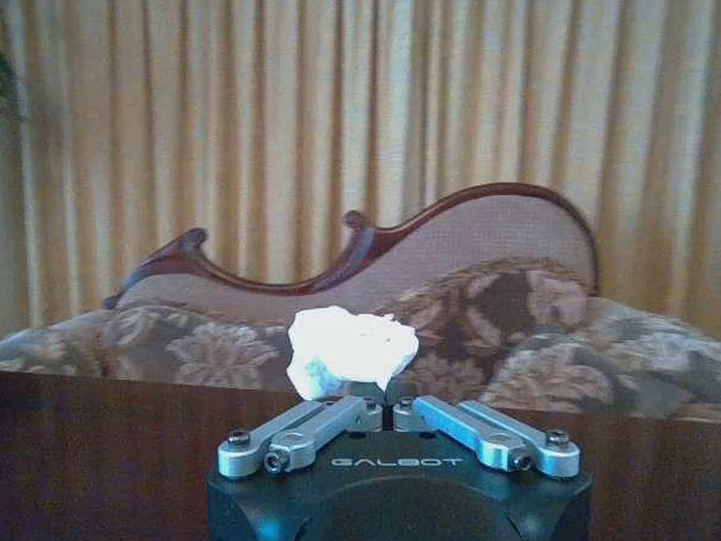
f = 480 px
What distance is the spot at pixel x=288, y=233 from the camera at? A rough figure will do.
About 216 cm

